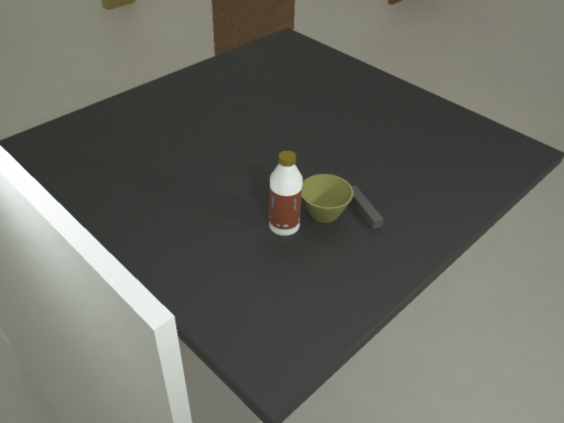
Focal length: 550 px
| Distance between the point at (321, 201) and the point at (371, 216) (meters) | 0.11 |
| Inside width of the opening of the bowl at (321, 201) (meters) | 0.10 |
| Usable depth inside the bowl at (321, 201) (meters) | 0.05 |
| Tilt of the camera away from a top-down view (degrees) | 48 |
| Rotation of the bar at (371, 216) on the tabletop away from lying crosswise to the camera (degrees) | 66 |
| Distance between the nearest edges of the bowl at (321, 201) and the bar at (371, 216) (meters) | 0.03 |
